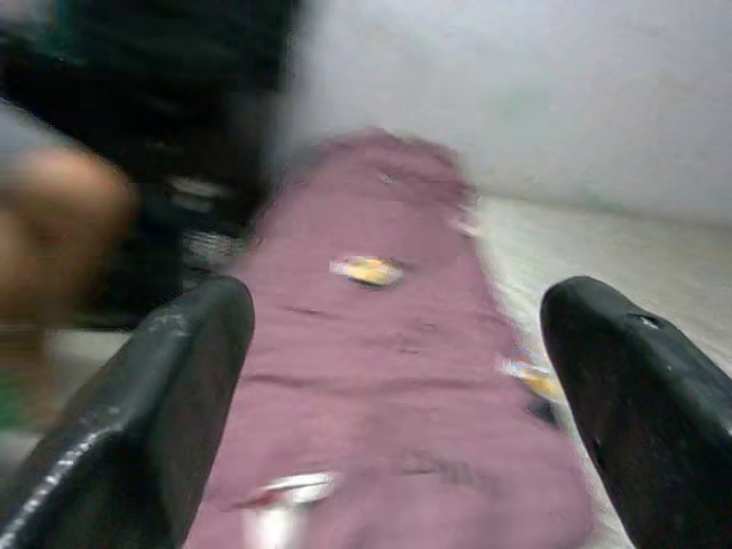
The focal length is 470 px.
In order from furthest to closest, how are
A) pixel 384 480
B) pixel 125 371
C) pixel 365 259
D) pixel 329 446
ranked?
pixel 365 259 → pixel 329 446 → pixel 384 480 → pixel 125 371

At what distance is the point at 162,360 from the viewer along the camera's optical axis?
0.064 metres

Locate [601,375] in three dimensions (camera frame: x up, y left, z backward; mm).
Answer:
(-17, -39, -78)

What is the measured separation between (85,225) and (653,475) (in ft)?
3.253

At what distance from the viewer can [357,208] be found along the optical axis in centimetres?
102.7

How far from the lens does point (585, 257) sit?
3.333 feet

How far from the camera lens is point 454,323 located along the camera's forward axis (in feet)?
2.227

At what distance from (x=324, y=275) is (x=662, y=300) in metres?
0.632

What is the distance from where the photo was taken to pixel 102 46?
0.949 meters

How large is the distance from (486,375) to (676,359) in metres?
0.531

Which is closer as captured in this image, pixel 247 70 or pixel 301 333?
pixel 301 333

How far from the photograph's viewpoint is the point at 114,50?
3.113ft

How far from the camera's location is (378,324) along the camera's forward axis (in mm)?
662

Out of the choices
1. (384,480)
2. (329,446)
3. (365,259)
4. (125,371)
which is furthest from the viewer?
(365,259)

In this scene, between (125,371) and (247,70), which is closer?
(125,371)

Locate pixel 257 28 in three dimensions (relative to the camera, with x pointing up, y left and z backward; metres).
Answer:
(0.503, 0.227, -0.940)

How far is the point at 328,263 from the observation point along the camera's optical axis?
2.710ft

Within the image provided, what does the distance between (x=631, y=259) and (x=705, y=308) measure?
0.213m

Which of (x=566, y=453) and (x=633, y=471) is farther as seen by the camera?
(x=566, y=453)

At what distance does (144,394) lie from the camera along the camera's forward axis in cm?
5.9

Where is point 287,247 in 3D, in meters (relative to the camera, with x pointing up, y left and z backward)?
(0.050, 0.153, -0.868)

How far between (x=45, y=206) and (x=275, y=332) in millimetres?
555

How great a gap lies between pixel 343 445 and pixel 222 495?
0.390 feet
